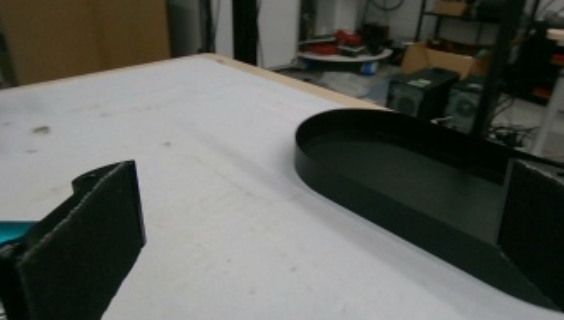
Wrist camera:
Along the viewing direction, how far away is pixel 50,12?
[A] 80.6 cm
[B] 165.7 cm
[B] 165.7 cm
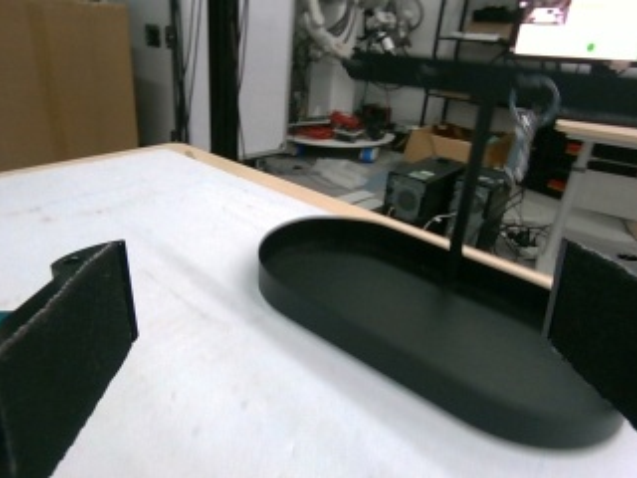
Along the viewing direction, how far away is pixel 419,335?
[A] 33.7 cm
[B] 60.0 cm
[A] 33.7 cm
